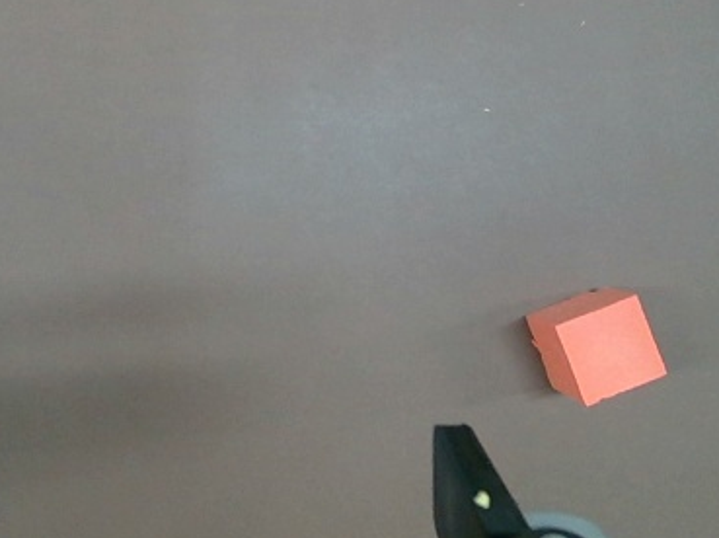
the orange block near [595, 336] approach depth from the jaw tips (meters) = 0.34
side shift to align with the orange block near [595, 336] (meters; use signs: + is right) = +0.24
